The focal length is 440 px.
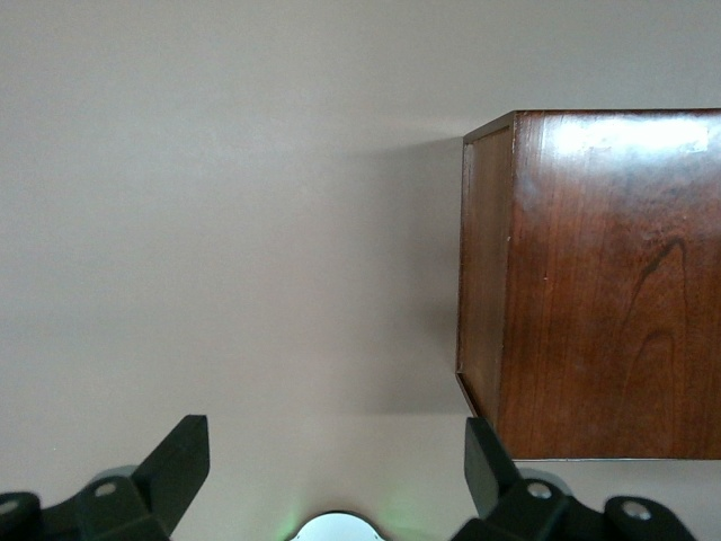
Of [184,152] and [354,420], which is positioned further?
[354,420]

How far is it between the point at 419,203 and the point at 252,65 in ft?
0.936

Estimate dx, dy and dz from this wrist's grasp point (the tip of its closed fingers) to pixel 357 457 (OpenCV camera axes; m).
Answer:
(0.000, 0.222, 0.516)

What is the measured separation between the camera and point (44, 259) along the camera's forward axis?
24.48 inches

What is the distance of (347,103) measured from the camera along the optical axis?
1.895ft

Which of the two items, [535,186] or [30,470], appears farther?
[30,470]

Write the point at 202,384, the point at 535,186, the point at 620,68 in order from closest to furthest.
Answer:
the point at 535,186
the point at 620,68
the point at 202,384

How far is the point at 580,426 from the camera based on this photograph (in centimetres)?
43.7

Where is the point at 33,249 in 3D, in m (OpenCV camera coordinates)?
(-0.474, -0.037, 0.619)

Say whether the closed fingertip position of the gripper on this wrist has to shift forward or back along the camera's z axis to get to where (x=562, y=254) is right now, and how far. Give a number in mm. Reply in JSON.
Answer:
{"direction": "forward", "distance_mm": 239}

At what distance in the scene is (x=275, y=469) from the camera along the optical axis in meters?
0.686

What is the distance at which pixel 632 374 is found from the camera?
426mm

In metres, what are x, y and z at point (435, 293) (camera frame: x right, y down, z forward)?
(0.102, 0.026, 0.627)

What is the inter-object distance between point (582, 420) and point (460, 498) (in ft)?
1.113

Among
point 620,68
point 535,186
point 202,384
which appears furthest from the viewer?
point 202,384

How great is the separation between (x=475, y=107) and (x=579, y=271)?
282 millimetres

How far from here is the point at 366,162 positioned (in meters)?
0.592

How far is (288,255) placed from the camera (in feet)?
2.029

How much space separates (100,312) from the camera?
0.637 m

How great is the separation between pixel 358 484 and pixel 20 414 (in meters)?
0.535

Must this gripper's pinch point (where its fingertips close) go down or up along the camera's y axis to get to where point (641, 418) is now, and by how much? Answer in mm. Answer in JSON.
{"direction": "down", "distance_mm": 82}

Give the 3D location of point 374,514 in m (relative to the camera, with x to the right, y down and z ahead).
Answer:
(0.017, 0.386, 0.701)

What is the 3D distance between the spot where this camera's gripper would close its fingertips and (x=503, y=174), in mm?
329

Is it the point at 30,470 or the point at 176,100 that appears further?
the point at 30,470

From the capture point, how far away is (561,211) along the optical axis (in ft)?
1.296

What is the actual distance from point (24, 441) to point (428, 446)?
63.2 cm

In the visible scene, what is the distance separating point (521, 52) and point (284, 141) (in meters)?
0.330
